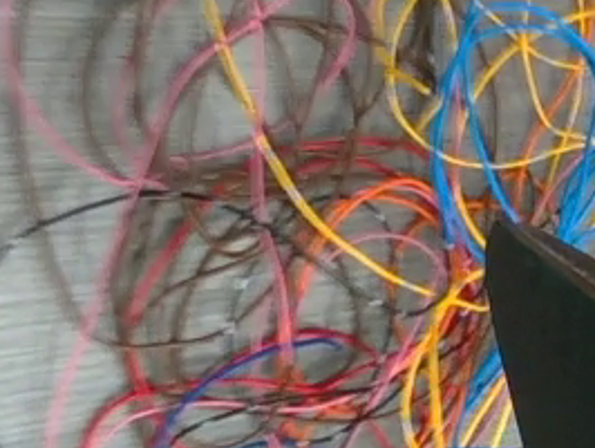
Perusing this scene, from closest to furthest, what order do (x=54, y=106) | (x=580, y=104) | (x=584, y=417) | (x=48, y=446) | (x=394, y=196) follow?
(x=584, y=417) < (x=54, y=106) < (x=48, y=446) < (x=394, y=196) < (x=580, y=104)

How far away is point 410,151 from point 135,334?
10.3 cm

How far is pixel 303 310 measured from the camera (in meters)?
0.284

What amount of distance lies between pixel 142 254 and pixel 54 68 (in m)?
0.059

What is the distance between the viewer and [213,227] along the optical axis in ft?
0.860

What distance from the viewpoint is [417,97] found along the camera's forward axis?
282 millimetres

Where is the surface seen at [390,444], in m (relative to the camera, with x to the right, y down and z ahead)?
(0.031, 0.075, 0.312)

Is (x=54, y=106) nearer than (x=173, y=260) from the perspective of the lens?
Yes

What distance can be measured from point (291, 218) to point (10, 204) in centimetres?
8.4

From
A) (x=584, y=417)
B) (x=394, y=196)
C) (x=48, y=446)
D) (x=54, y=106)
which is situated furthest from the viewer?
(x=394, y=196)

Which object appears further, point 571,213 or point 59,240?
point 571,213

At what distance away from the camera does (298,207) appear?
0.269 meters

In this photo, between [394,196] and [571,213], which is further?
[571,213]

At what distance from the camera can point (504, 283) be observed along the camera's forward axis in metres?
0.142

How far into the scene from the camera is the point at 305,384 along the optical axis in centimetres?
28.7

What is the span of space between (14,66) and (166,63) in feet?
0.138

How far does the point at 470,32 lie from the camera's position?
0.283 metres

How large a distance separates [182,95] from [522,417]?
147 millimetres

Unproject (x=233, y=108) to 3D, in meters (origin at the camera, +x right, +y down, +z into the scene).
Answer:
(-0.019, -0.034, 0.257)

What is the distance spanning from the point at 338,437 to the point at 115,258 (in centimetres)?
10.1

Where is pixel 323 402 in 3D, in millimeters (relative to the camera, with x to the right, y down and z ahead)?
(8, 56, 288)

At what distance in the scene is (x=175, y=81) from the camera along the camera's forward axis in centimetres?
24.7

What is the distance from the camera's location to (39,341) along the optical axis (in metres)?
0.249
